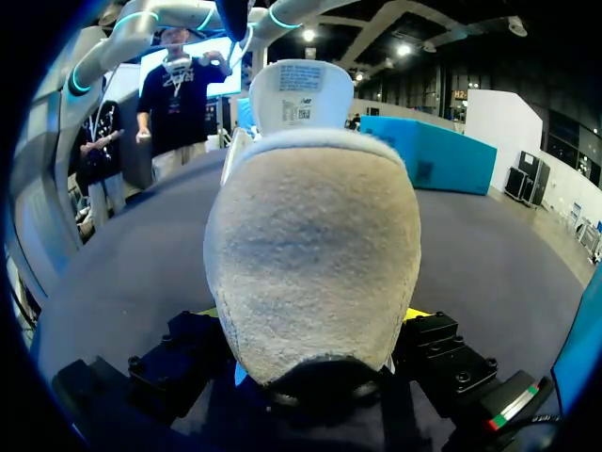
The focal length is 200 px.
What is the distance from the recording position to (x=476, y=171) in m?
0.355

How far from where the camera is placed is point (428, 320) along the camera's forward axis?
0.072m

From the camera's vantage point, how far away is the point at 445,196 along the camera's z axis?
35.3 cm

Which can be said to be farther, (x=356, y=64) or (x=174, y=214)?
(x=356, y=64)

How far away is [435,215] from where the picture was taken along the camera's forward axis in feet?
0.904

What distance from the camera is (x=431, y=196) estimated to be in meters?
0.345

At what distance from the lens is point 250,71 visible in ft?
12.794

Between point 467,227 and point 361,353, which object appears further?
point 467,227

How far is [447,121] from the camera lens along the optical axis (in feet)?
14.489

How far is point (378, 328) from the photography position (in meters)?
0.058

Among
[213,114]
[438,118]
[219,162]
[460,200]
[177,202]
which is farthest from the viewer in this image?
[438,118]

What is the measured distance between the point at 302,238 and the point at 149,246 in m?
0.255

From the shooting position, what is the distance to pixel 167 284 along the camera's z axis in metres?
0.147

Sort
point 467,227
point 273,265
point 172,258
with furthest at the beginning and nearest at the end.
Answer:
point 467,227 > point 172,258 > point 273,265

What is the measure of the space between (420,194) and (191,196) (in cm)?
44.7

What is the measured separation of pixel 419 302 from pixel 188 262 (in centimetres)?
22.3

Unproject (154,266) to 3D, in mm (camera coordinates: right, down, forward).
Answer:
(-177, 38, 165)

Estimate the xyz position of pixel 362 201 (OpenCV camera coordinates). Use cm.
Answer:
(1.3, -0.8, 5.3)

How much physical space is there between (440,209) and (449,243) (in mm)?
110

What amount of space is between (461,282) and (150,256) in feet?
1.135

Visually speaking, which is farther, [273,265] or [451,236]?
[451,236]

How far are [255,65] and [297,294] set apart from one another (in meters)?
6.215

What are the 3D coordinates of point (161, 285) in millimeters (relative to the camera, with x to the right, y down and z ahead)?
(-147, 52, 144)
